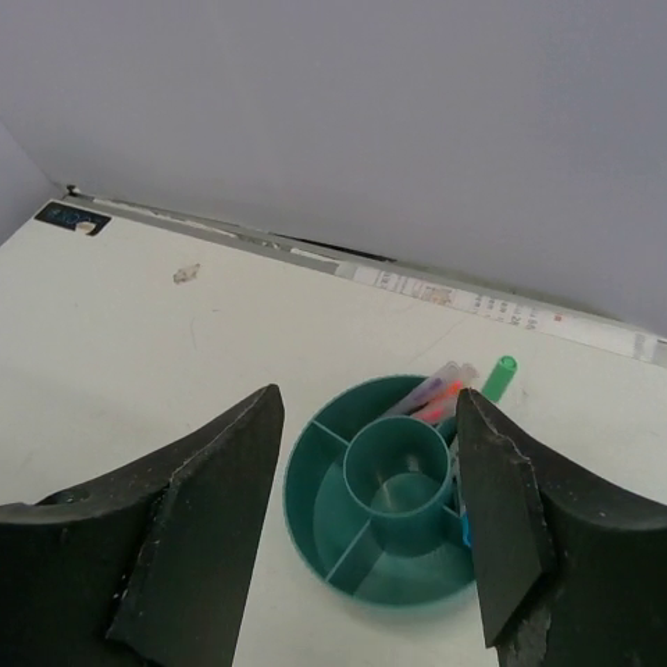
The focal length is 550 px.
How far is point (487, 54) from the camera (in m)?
0.366
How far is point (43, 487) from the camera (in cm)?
46.8
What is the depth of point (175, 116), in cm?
54.5
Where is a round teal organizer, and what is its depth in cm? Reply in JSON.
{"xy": [370, 514], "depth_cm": 30.5}
